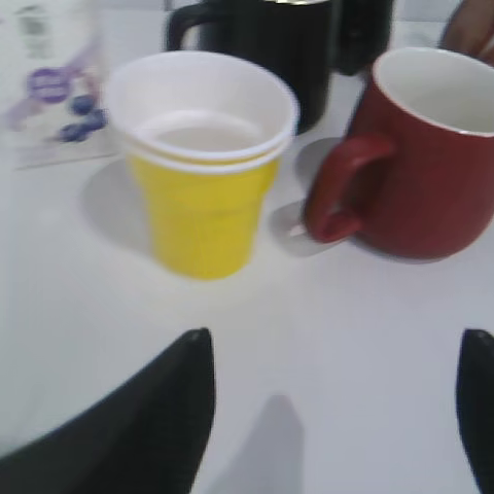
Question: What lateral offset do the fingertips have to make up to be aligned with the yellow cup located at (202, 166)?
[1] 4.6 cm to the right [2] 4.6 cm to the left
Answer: 2

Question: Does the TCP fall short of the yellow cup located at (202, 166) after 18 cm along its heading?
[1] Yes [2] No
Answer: 2

